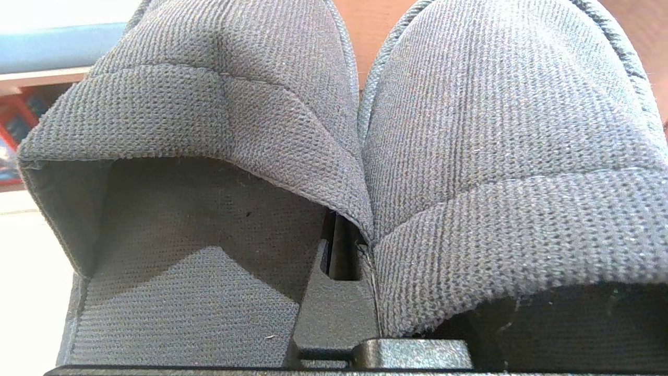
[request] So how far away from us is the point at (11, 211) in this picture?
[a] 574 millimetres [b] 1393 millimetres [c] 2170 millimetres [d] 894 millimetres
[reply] d
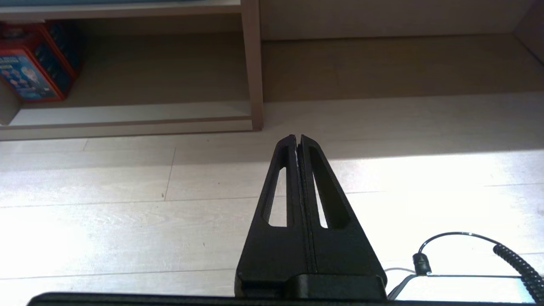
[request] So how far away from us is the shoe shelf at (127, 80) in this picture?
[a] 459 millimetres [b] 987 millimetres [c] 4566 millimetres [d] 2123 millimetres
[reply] b
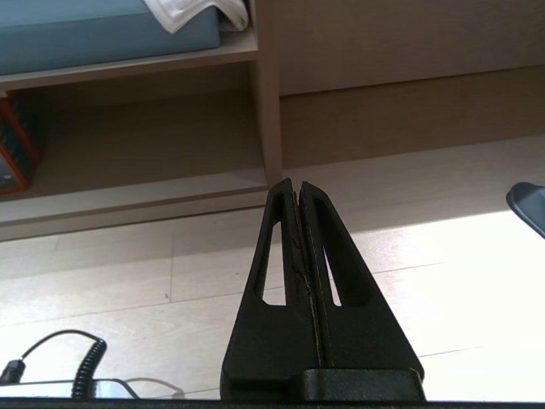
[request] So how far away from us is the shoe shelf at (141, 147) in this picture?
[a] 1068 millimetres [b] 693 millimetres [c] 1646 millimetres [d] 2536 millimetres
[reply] a
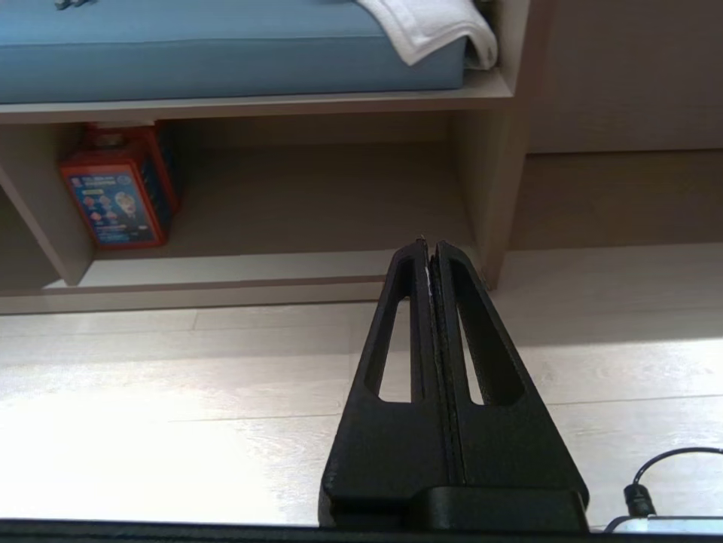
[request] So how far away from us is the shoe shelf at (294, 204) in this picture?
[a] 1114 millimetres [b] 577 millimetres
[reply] a
